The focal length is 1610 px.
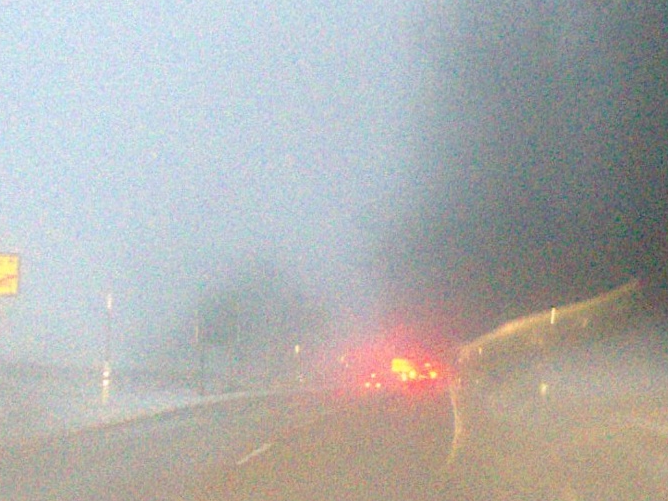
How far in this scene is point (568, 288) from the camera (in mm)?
33386

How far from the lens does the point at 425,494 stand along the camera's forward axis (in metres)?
15.1

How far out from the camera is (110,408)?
108ft

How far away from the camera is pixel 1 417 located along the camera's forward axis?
25936mm

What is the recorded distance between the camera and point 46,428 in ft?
81.0

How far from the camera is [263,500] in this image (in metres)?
14.6

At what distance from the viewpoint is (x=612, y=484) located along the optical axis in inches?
587
